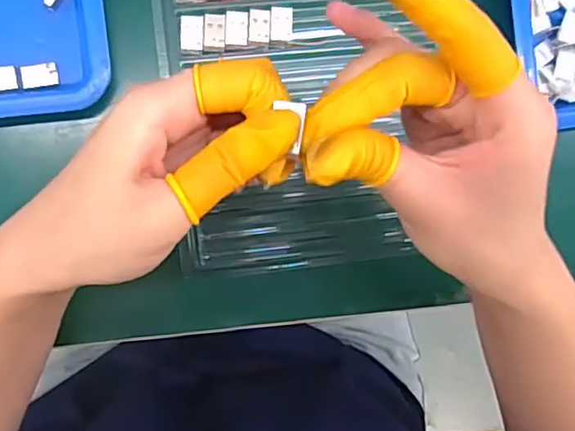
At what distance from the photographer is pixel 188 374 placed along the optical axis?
15.08 inches

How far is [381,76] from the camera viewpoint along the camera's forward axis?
0.209m

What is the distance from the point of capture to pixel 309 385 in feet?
1.169

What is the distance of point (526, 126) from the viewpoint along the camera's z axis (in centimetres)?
20.9

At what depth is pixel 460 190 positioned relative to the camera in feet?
0.734

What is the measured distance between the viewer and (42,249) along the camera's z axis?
21.6cm

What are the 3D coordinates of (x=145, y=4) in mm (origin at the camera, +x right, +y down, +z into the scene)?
(-80, -118, 324)

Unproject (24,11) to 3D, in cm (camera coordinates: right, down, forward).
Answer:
(-14.0, -10.9, 30.6)

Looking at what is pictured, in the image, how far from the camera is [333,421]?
12.12 inches

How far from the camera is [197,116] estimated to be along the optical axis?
21.5cm

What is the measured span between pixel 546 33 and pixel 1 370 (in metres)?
0.340

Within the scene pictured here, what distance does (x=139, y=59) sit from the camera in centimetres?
32.9

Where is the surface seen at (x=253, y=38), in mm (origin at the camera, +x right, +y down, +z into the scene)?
(-20, -99, 329)

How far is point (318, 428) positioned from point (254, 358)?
12.6 cm
